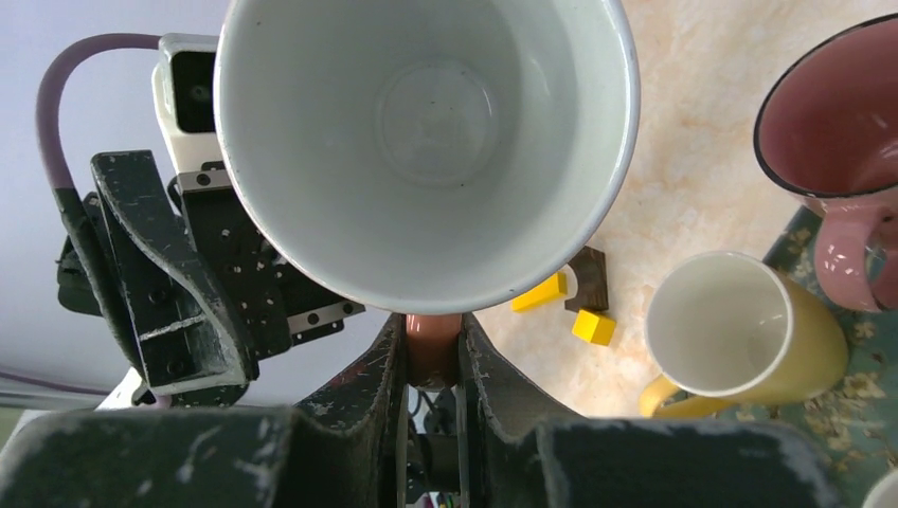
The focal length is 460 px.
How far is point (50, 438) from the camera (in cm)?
3.2
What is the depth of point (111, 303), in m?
0.185
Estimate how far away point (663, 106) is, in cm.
44.6
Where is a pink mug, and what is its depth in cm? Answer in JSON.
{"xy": [827, 116], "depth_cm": 24.1}
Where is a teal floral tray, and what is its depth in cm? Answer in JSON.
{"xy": [846, 418], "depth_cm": 26.9}
